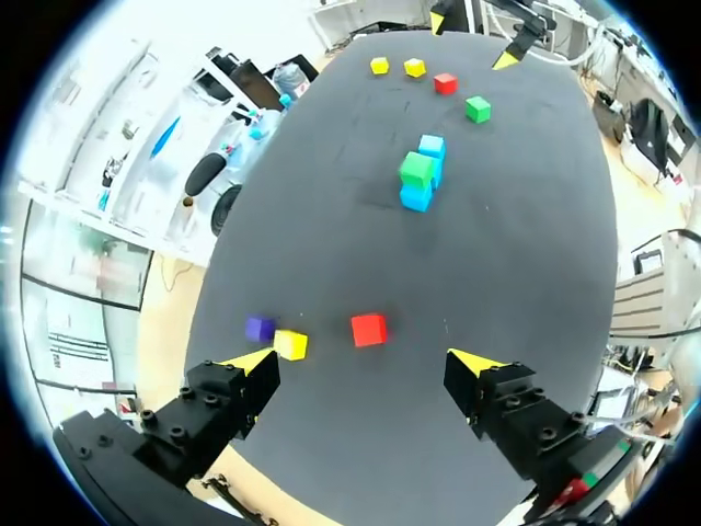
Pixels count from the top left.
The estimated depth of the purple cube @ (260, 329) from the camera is 29cm.
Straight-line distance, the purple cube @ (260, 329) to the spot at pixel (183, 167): 139cm.
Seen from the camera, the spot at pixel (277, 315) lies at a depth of 32cm.
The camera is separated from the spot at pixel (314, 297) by 30cm.
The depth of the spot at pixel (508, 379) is 6cm.
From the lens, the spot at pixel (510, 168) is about 25cm away.
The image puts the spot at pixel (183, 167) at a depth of 101cm.
